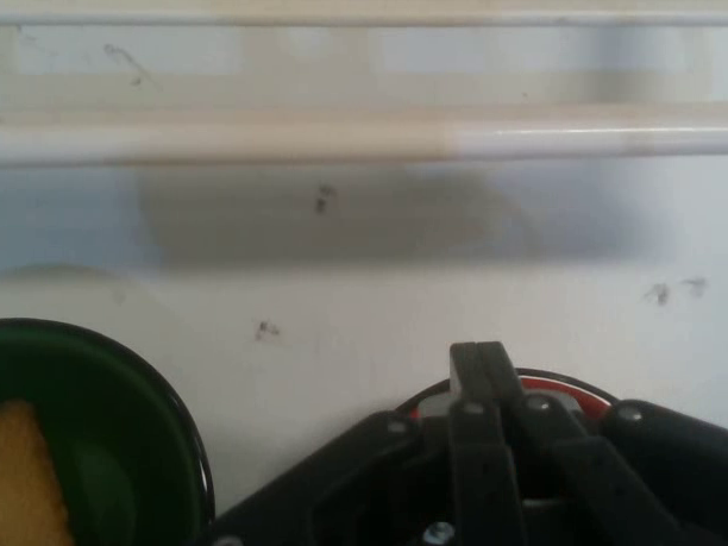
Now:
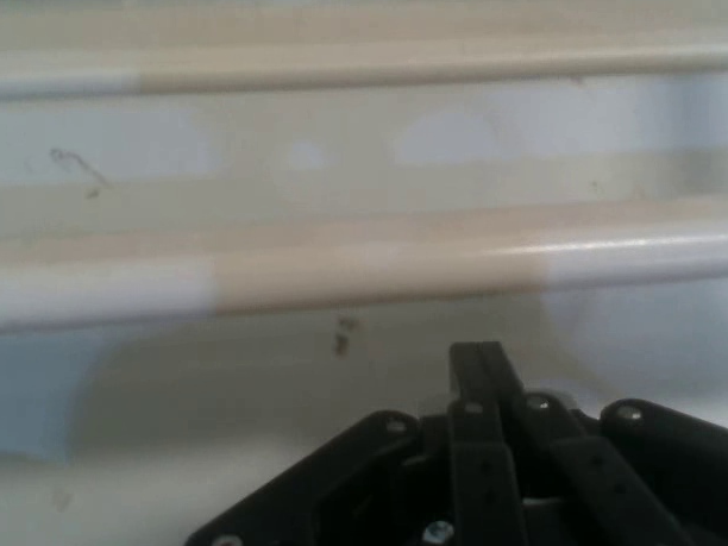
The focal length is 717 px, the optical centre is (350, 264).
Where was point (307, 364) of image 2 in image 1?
[295, 218]
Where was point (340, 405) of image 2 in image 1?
[318, 248]
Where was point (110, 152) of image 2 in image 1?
[149, 49]
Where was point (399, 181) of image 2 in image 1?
[373, 84]
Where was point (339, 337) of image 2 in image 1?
[319, 200]
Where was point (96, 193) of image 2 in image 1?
[140, 81]
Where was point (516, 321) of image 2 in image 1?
[452, 195]
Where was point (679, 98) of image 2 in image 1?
[603, 27]
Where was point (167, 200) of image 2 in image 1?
[193, 89]
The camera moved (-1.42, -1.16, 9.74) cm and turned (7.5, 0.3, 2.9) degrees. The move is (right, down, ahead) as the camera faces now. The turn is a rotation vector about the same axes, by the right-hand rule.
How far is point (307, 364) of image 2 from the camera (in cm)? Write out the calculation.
Match in image 1: (295, 218)
Lens distortion: small
Corrected for the turn = (295, 218) rotated by (-7.5, -0.3, -2.9) degrees = (291, 315)
Shift in y = 315 - 364 = -49 px
Pixels from centre = 315 - 264 = 51 px
Depth = (focal length * move down - pixels from centre * move ahead) / shift = (717 * (-1.16) - 51 * 9.74) / (-49) = (-831.72 - 496.74) / (-49) = -1328.46 / (-49) = 27.1 cm
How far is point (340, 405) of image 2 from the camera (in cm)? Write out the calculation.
Match in image 1: (318, 248)
Lens distortion: small
Corrected for the turn = (318, 248) rotated by (-7.5, -0.3, -2.9) degrees = (316, 344)
Shift in y = 344 - 405 = -61 px
Pixels from centre = 344 - 264 = 80 px
Depth = (focal length * move down - pixels from centre * move ahead) / shift = (717 * (-1.16) - 80 * 9.74) / (-61) = (-831.72 - 779.2) / (-61) = -1610.92 / (-61) = 26.4 cm
